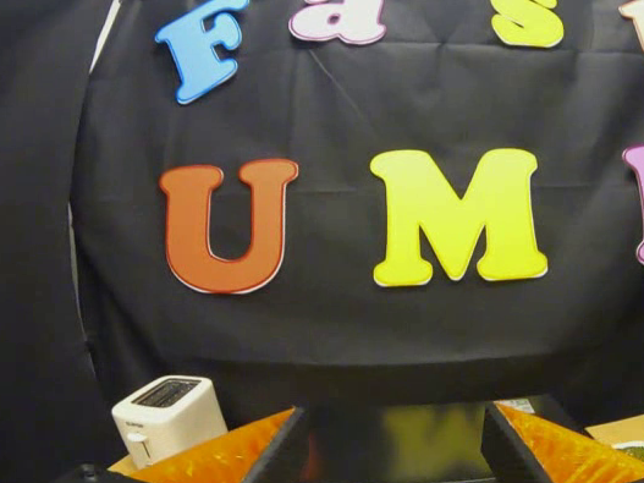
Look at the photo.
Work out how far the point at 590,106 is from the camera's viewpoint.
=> That's 708 mm.
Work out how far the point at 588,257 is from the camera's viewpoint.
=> That's 684 mm.
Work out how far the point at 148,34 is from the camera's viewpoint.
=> That's 896 mm.
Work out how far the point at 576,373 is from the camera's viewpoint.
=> That's 676 mm.
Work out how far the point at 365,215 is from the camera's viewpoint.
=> That's 800 mm.
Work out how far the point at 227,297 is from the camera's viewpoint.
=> That's 817 mm.
